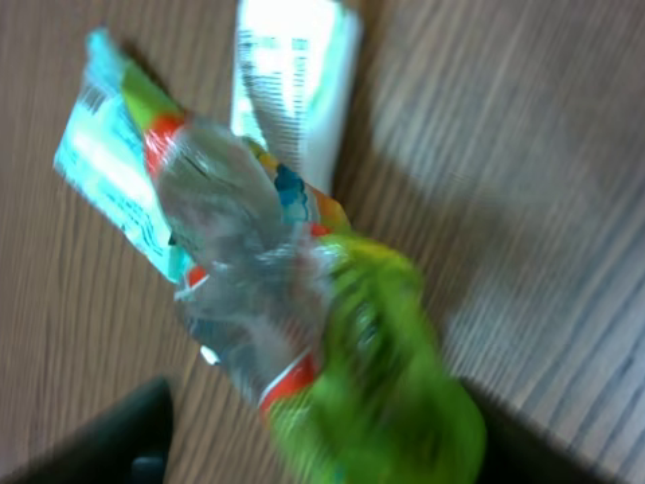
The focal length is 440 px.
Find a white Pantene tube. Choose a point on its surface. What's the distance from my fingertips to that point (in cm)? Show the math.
Where the fingertips would meet: pixel (308, 400), depth ≈ 9.5 cm
White Pantene tube: pixel (300, 34), depth ≈ 17.1 cm
Ahead = object depth - fingertip depth = 17.1 - 9.5 = 7.6 cm
Right of the fingertips ≈ -0.3 cm
Down from the fingertips ≈ -11.6 cm
Straight-line distance = √(ahead² + right² + down²) = √(7.6² + (-0.3)² + (-11.6)²) = 13.9 cm
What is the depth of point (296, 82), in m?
0.175
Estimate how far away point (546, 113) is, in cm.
17.3
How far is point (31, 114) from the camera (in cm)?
28.1
